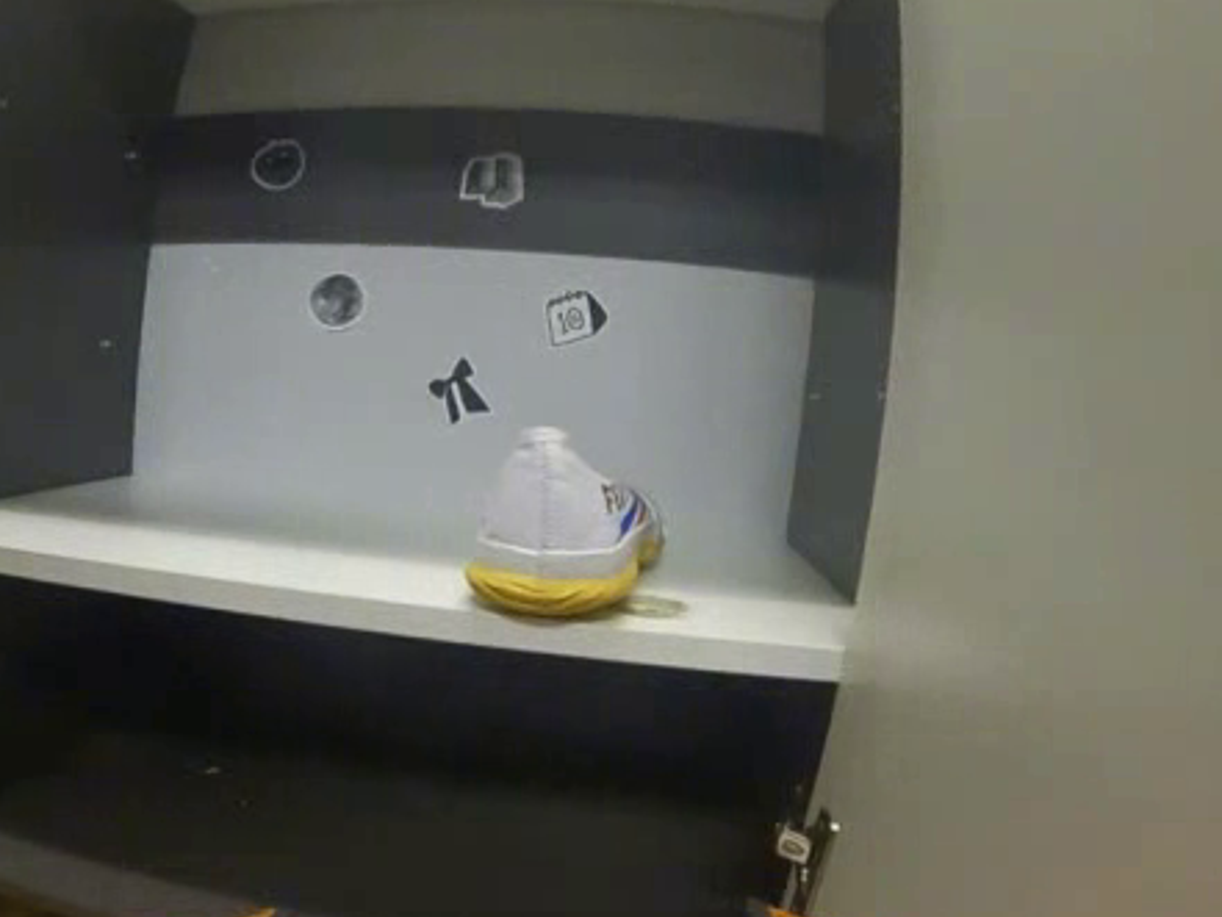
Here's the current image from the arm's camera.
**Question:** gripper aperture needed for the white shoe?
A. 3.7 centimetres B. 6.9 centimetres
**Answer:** B

